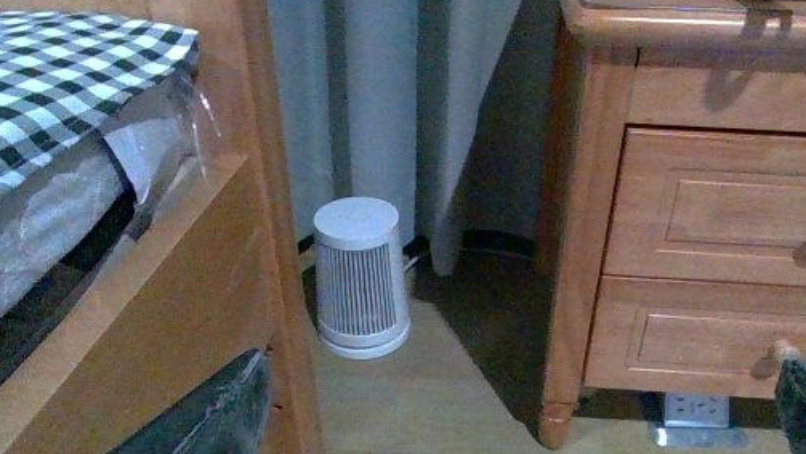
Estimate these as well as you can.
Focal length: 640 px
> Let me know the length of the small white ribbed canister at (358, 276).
0.22 m
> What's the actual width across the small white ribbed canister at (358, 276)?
0.12 m
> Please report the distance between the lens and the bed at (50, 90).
0.31 m
